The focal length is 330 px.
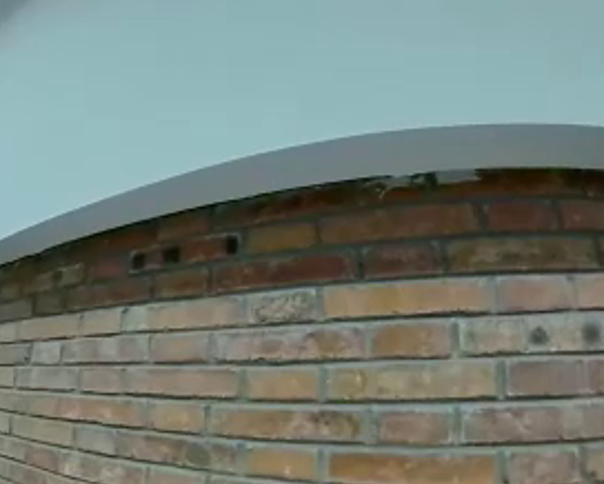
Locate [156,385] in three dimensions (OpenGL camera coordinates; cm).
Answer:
(-23.5, -22.9, -47.6)

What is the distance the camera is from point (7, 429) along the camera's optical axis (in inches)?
19.57

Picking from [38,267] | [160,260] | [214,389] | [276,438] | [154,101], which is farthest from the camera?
[38,267]

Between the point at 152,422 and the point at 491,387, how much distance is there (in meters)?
0.510

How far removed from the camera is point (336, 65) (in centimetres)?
44.9

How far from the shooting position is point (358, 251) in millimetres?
498

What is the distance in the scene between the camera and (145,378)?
0.484 meters

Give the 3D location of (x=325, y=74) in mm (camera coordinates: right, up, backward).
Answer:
(35, 219, -447)

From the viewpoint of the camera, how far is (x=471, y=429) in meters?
0.375

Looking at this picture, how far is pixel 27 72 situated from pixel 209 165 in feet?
2.410

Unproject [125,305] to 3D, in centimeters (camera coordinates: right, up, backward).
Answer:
(-31.9, -10.4, -54.7)

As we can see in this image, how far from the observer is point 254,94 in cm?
46.0

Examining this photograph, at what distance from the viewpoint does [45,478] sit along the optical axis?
43.5cm

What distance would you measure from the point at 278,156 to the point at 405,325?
0.273m

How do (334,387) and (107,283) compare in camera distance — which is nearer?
(334,387)

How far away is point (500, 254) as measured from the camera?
0.456 meters

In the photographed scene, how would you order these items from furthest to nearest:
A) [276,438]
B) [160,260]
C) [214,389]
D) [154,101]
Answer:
[160,260], [154,101], [214,389], [276,438]

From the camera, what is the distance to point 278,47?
19.04 inches

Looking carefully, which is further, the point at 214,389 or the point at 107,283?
the point at 107,283

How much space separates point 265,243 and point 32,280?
22.89 inches

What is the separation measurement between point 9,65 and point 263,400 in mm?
1172

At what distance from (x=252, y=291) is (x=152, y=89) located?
14.52 inches

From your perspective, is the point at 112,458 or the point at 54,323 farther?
the point at 54,323
